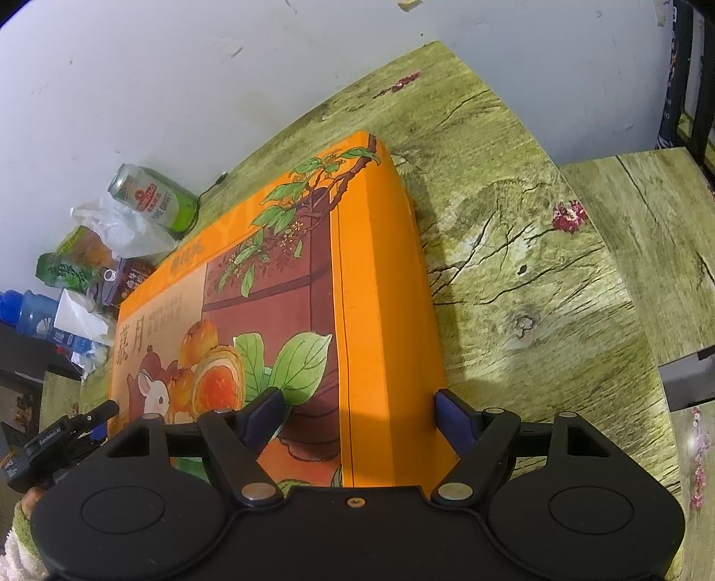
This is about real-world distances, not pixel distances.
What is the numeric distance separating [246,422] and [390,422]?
53 millimetres

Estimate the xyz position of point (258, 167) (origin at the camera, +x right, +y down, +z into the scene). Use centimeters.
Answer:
(-14.4, -21.1, 43.4)

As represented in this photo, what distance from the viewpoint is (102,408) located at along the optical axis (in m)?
0.27

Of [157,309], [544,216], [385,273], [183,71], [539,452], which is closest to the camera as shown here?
[539,452]

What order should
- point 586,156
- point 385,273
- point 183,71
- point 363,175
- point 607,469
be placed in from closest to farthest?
1. point 607,469
2. point 385,273
3. point 363,175
4. point 183,71
5. point 586,156

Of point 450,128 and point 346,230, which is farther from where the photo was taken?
point 450,128

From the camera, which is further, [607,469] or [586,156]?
[586,156]

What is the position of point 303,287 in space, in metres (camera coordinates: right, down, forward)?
(-0.027, -0.014, 0.165)

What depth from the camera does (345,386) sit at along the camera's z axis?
0.13m

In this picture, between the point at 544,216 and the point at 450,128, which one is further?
the point at 450,128

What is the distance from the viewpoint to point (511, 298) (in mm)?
195

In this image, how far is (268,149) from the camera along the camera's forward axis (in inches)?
17.37

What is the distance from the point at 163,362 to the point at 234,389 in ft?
0.33

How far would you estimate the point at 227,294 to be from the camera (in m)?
0.20

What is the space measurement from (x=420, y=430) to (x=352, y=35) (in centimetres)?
44.5

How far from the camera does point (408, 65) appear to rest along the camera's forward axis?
33.6 cm

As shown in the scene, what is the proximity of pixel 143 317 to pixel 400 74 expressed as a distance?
402mm

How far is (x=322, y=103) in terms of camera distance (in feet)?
1.33

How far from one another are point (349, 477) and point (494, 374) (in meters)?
0.11

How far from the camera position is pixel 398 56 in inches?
13.80

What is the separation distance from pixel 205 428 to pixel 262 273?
0.12 m

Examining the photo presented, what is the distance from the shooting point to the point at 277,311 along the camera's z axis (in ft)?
0.56

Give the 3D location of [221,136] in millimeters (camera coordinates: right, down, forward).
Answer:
(-208, -270, 427)
